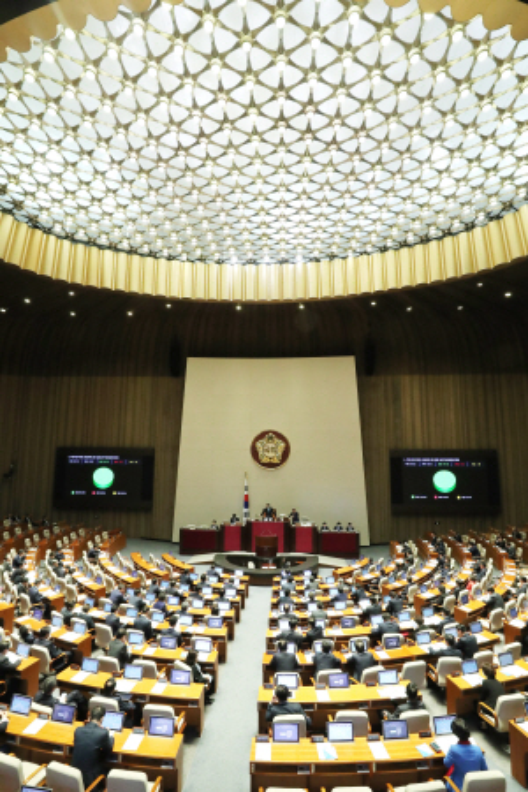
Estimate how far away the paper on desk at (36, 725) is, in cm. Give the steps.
Endpoints: (23, 734), (46, 719)
Physical size ~ 34.3 cm
Size in the image = sqrt((46 - 23)**2 + (734 - 719)**2) = 27 px
Focal length ~ 490 px
Distance from the camera = focal length * physical size / size in the image = 490 * 34.3 / 27 = 622.5 cm
